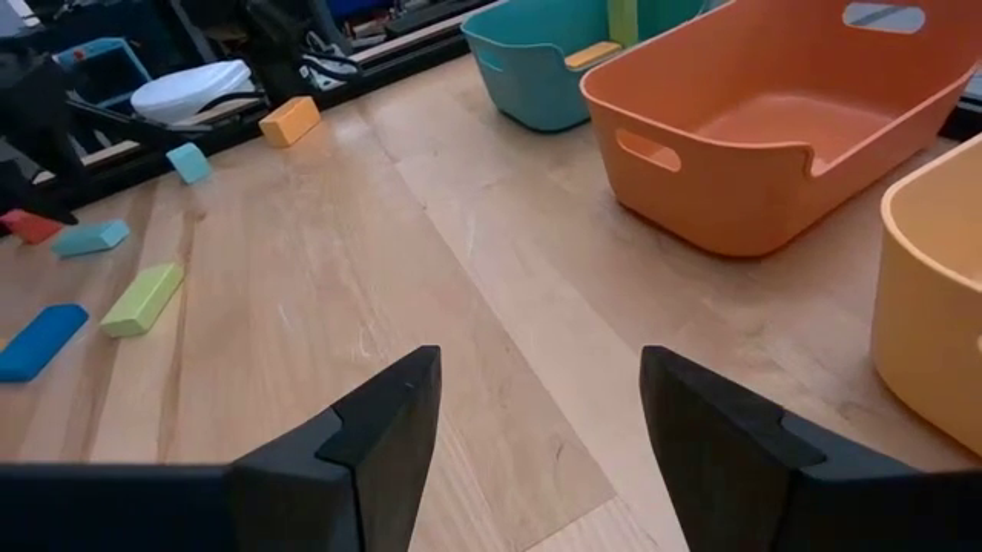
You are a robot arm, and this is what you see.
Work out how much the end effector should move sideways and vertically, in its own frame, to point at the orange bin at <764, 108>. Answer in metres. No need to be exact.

0.19 right, 0.05 up

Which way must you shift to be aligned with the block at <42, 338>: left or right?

left

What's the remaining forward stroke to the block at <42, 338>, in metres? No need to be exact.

0.22

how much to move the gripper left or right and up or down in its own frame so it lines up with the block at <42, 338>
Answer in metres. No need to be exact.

0.33 left, 0.11 down

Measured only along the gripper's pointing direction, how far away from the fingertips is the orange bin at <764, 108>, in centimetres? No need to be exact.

30

